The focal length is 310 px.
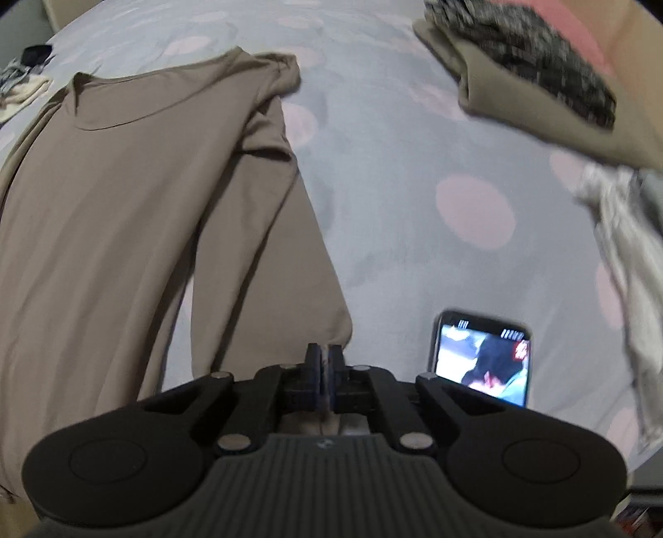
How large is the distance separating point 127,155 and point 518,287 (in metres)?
0.34

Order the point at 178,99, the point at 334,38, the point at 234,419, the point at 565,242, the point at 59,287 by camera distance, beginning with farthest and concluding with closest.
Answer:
the point at 334,38
the point at 178,99
the point at 565,242
the point at 59,287
the point at 234,419

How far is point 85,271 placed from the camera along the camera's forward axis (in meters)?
0.18

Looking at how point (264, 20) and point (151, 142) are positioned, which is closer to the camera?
point (151, 142)

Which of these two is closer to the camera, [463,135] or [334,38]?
[463,135]

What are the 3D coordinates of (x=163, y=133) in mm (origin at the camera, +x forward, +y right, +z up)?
(229, -145, 130)

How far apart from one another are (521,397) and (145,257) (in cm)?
26.4

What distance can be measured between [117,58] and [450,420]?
0.60 meters

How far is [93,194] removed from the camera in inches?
7.97

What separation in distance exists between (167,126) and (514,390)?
34.5 cm

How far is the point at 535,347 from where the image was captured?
179mm

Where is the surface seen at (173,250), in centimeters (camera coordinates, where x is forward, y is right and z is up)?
(18.1, -9.7, 1.8)

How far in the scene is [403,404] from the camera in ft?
0.25

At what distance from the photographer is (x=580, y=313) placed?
0.19m

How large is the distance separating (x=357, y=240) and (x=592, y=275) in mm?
227

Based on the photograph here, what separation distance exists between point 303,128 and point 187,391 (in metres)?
0.24

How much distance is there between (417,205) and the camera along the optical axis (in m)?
0.22

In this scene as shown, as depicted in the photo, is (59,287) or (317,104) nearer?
(59,287)

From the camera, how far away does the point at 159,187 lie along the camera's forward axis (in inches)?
8.13

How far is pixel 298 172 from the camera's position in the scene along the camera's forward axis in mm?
223

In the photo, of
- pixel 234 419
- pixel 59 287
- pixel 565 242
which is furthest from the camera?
pixel 565 242

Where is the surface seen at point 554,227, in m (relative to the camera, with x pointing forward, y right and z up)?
(0.225, 0.209, 0.047)

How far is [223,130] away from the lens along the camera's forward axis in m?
0.23
